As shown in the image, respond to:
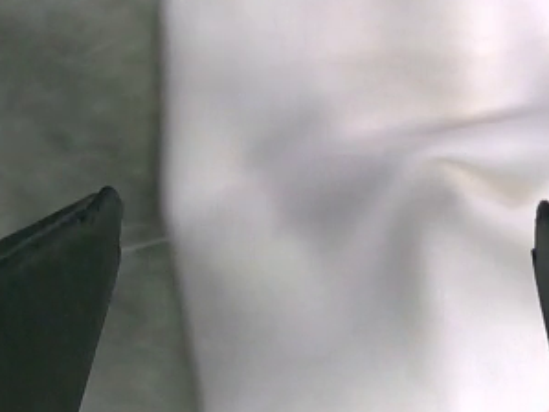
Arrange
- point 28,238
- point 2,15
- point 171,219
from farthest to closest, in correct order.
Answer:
point 171,219 → point 2,15 → point 28,238

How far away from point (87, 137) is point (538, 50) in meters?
0.128

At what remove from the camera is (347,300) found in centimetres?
21.3

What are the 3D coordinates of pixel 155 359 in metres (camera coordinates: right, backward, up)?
(-0.031, -0.203, -0.041)

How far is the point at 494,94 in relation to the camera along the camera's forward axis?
20.3cm

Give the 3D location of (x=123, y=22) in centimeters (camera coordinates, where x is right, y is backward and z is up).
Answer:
(-3.5, -16.8, 4.3)

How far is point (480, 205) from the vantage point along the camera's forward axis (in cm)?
21.6

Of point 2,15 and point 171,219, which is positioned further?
point 171,219

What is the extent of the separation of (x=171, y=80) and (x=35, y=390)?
0.083m

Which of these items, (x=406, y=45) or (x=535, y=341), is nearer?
(x=406, y=45)

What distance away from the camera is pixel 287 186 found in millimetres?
195

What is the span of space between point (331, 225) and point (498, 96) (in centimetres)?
6.2

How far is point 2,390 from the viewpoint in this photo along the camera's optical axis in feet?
0.357

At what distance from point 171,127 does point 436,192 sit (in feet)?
0.262

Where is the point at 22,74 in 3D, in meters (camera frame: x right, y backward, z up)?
(-0.056, -0.167, 0.030)

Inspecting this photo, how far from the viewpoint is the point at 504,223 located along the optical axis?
0.221 m

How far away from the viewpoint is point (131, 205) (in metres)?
0.185

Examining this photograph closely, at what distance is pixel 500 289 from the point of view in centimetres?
22.9

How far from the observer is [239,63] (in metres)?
0.179

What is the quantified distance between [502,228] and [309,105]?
78mm

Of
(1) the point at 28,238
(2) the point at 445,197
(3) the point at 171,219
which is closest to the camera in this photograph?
(1) the point at 28,238

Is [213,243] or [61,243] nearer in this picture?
[61,243]
